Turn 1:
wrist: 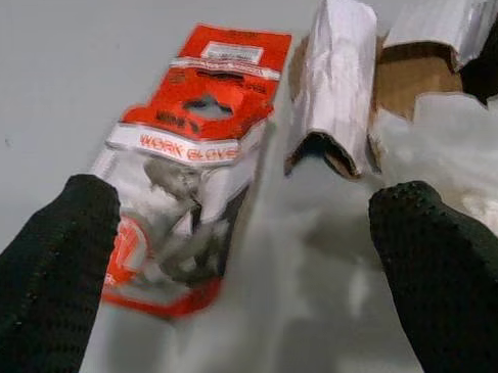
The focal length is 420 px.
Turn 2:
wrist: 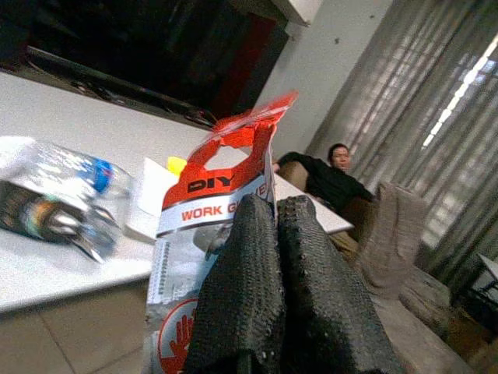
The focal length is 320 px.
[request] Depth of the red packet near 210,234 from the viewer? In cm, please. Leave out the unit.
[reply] 12.4
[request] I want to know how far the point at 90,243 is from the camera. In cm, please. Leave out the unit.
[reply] 31.9
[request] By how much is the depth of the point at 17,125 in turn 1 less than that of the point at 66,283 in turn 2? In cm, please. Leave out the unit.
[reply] 9.3
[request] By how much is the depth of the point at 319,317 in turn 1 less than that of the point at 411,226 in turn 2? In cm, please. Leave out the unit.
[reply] 114.5
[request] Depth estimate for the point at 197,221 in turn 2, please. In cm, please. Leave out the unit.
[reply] 13.0
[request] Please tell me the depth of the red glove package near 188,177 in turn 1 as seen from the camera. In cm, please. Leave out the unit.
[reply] 15.6
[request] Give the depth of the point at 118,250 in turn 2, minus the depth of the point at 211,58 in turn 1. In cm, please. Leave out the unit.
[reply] 13.6
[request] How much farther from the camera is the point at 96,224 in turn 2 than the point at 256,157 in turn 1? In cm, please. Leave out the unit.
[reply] 15.3
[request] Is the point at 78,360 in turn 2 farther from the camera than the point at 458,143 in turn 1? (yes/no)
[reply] Yes.
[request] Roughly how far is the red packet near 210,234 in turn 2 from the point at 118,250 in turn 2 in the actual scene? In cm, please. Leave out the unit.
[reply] 26.1
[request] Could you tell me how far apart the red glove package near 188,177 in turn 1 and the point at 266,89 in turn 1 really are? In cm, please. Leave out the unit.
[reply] 6.4
